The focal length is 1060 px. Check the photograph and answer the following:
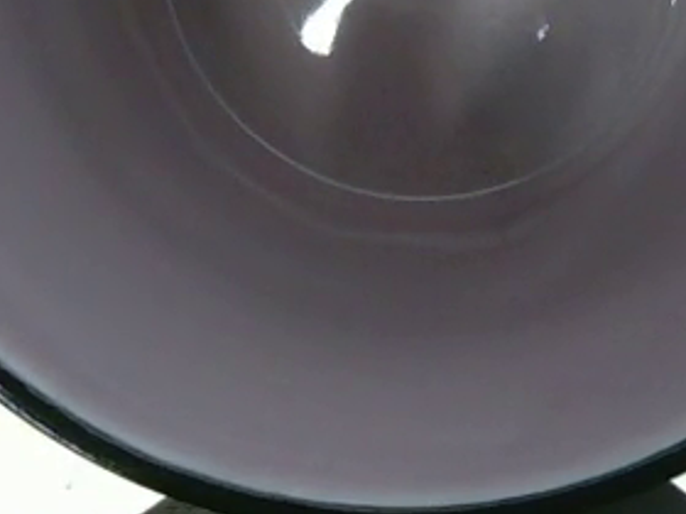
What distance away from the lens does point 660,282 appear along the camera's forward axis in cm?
10.2

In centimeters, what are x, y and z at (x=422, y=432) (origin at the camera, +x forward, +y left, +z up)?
(9.5, -0.7, -1.5)

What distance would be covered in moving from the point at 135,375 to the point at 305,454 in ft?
0.052

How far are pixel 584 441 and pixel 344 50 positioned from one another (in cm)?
7.0

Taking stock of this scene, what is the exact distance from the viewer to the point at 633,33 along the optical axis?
5.15 inches

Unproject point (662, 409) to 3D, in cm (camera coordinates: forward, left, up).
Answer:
(8.7, -2.7, -1.3)

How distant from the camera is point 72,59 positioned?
0.371 ft

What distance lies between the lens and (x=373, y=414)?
0.321 feet

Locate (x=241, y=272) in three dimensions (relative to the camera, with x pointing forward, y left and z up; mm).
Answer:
(114, 10, -2)

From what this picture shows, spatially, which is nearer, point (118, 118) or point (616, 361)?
point (616, 361)

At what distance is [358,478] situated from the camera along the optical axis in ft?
0.295

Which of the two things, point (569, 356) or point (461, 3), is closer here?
point (569, 356)

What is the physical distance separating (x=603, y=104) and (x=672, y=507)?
64 millimetres

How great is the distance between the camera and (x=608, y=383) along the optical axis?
3.71 inches

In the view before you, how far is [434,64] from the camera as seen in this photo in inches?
5.49

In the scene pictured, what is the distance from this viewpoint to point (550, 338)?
0.104 metres

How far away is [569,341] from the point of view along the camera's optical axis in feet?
0.337

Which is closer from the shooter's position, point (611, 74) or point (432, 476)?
point (432, 476)
